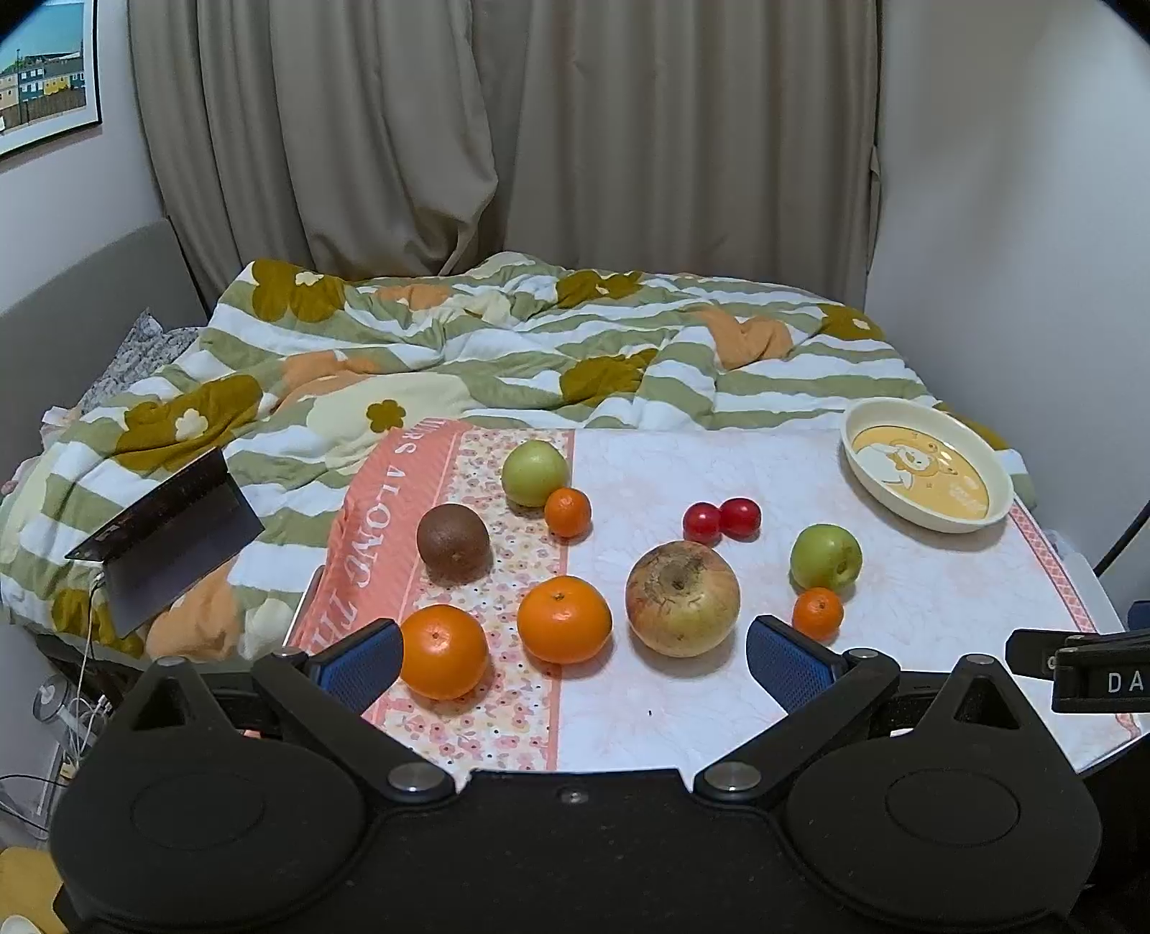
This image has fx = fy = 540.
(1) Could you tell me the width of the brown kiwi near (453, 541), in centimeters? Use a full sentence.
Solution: For the brown kiwi near (453, 541), the width is 5.1cm.
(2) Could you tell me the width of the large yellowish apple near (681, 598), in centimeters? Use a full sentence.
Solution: For the large yellowish apple near (681, 598), the width is 6.9cm.
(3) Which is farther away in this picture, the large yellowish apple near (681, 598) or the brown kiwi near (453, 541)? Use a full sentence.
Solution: Between the large yellowish apple near (681, 598) and the brown kiwi near (453, 541), the greater distance from the camera belongs to the brown kiwi.
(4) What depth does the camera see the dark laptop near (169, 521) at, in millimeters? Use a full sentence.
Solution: Seen from the camera, the dark laptop near (169, 521) lies at a depth of 697mm.
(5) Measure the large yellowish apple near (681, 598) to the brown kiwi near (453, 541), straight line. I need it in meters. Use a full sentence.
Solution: The estimated distance from the brown kiwi near (453, 541) to the large yellowish apple near (681, 598) is 0.161m.
